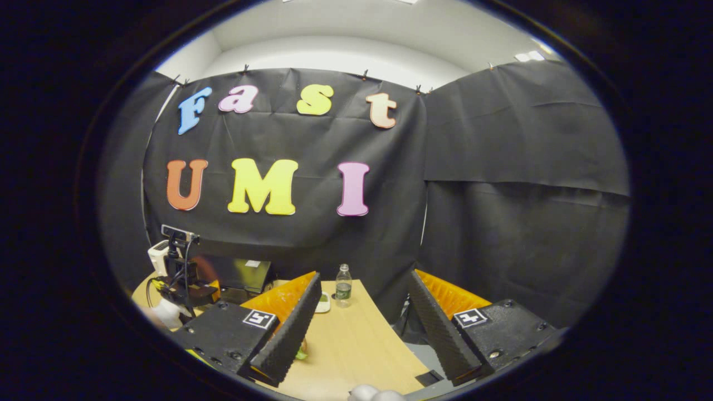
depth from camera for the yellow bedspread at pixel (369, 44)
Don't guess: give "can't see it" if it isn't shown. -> can't see it
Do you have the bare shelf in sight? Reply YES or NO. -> NO
